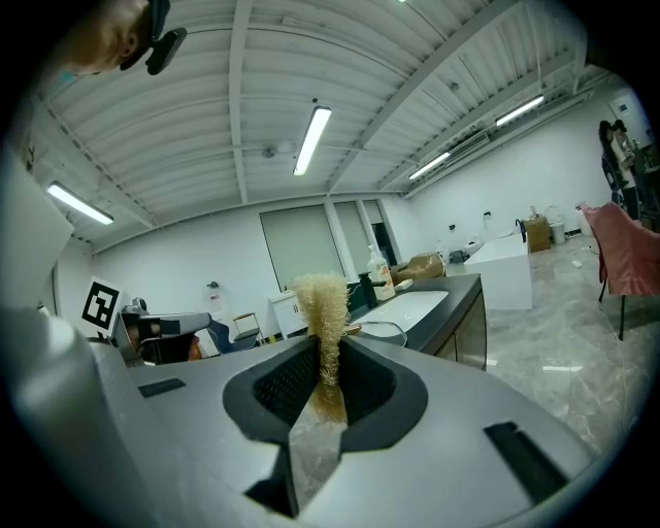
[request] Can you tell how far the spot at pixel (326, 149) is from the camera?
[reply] Somewhere near 8.0 feet.
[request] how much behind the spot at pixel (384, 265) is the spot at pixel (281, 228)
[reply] The gap is 8.6 feet.
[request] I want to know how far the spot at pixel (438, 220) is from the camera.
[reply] Somewhere near 14.3 feet.
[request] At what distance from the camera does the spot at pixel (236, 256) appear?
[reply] The camera is 9.5 feet from the spot at pixel (236, 256).
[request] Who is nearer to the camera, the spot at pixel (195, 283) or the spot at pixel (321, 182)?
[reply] Looks like the spot at pixel (195, 283).
